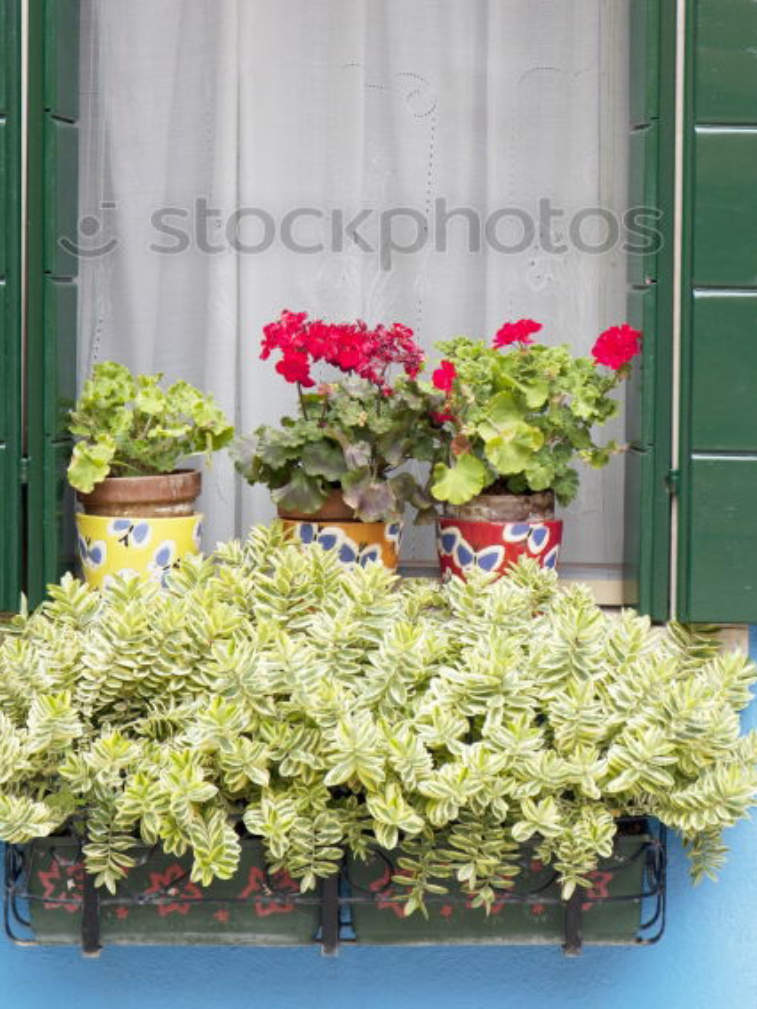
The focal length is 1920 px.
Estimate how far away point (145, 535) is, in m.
3.674
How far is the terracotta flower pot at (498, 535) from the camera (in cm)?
365.4
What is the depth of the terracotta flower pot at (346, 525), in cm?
368.2
